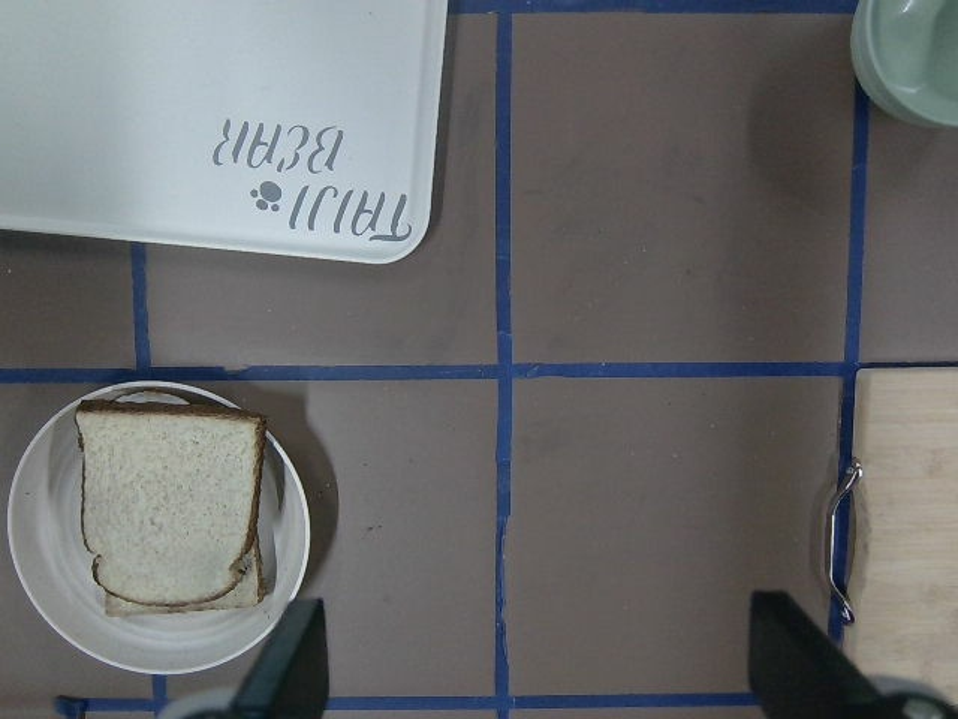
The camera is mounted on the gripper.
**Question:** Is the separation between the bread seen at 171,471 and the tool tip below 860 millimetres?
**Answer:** Yep.

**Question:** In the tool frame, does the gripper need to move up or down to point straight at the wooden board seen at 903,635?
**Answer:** Down.

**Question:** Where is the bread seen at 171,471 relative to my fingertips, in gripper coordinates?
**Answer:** Left by 211 millimetres; down by 39 millimetres; forward by 279 millimetres.

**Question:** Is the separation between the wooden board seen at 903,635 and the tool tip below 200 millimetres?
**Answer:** Nope.

